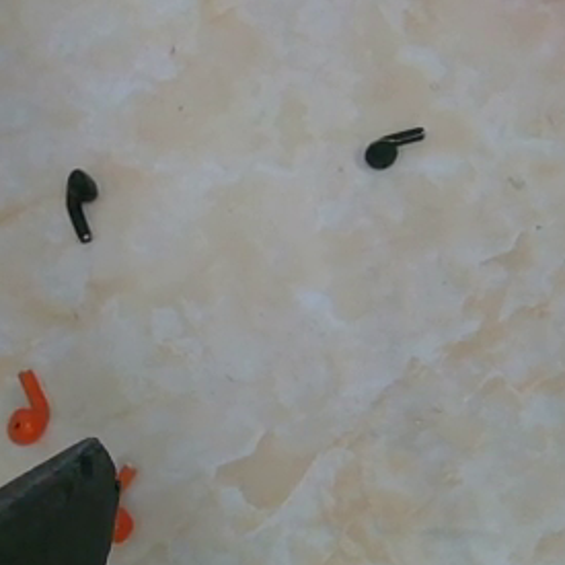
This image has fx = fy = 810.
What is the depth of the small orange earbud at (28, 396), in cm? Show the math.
Physical span ≈ 3.1 cm
Edge pixels: (28, 370), (28, 442)
Span in the image = 442 - 370 = 72 px
Depth = focal length × physical span / span in the image = 810 × 3.1 / 72 = 34.9 cm
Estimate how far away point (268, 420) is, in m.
0.34
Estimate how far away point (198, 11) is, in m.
0.40
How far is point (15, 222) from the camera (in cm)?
36.5
